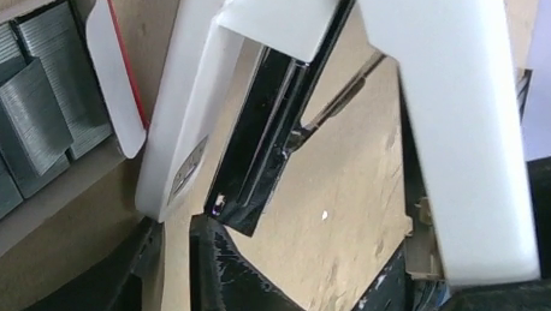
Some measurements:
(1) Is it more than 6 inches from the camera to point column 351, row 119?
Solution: yes
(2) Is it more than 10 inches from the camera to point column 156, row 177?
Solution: no
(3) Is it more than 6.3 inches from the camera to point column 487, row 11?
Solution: no
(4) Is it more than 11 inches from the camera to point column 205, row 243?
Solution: no
